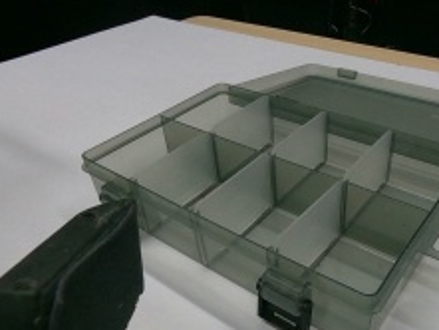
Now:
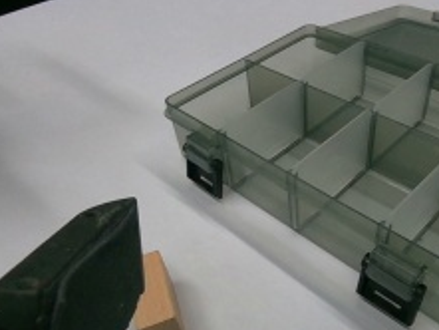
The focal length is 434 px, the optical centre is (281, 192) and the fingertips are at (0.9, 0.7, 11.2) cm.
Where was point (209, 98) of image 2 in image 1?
[126, 152]
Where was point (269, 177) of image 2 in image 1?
[178, 219]
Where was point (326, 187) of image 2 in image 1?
[231, 225]
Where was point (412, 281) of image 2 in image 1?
[298, 297]
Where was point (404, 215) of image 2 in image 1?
[291, 240]
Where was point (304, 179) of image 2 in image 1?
[206, 217]
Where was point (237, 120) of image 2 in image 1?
[147, 169]
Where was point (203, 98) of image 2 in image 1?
[120, 152]
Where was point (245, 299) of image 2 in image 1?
out of view
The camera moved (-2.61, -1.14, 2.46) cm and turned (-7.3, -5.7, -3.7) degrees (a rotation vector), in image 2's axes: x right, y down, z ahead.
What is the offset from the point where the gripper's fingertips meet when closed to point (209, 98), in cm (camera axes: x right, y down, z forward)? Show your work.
Match in image 1: (126, 152)
Lens distortion: small
Without the rotation = (126, 152) rotated by (7.3, 5.7, 3.7) degrees = (175, 89)
Parallax in x = 175 - 209 = -34 px
Pixels from centre = 175 - 281 = -106 px
Depth = (focal length × move right - pixels from centre × move ahead) / parallax = (434 × (-2.61) - (-106) × 2.46) / (-34) = (-1132.74 - (-260.76)) / (-34) = -871.98 / (-34) = 25.6 cm
Right of the camera = (x - centre x) × depth / focal length = (209 - 281) × 25.6 / 434 = -4.2 cm
Down from the camera = (y - centre y) × depth / focal length = (98 - 192) × 25.6 / 434 = -5.5 cm
From the fingertips = (right, down, depth) - fingertips = (-4.2, -5.5, 25.6) - (0.9, 0.7, 11.2) = (-5.1, -6.2, 14.4) cm
Between the fingers? no
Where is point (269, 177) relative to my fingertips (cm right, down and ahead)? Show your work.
Match in image 1: (178, 219)
Lens distortion: small
Without the rotation = (178, 219) rotated by (7.3, 5.7, 3.7) degrees = (223, 158)
Parallax in x = 223 - 269 = -46 px
Pixels from centre = 223 - 281 = -58 px
Depth = (focal length × move right - pixels from centre × move ahead) / parallax = (434 × (-2.61) - (-58) × 2.46) / (-46) = (-1132.74 - (-142.68)) / (-46) = -990.06 / (-46) = 21.5 cm
Right of the camera = (x - centre x) × depth / focal length = (269 - 281) × 21.5 / 434 = -0.6 cm
Down from the camera = (y - centre y) × depth / focal length = (177 - 192) × 21.5 / 434 = -0.7 cm
From the fingertips = (right, down, depth) - fingertips = (-0.6, -0.7, 21.5) - (0.9, 0.7, 11.2) = (-1.5, -1.4, 10.3) cm
Between the fingers? no
